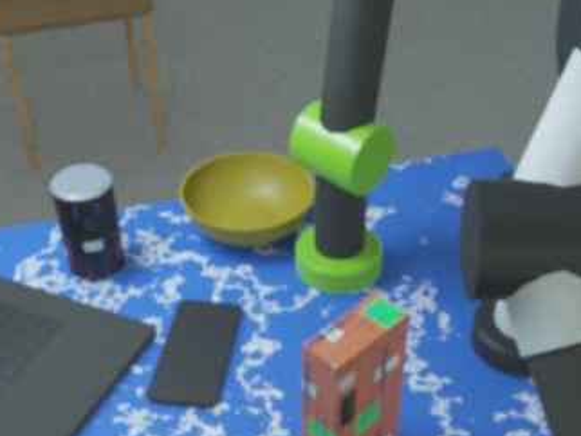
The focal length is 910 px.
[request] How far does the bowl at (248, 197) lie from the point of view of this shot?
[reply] 116.0 centimeters from the camera.
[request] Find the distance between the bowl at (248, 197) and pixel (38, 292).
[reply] Somewhere around 29.3 centimeters.
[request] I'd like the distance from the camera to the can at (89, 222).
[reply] It's about 98.8 centimeters away.
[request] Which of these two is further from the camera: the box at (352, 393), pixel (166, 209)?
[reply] Pixel (166, 209), it's more distant.
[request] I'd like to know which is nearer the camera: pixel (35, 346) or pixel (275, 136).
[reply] Closer: pixel (35, 346)
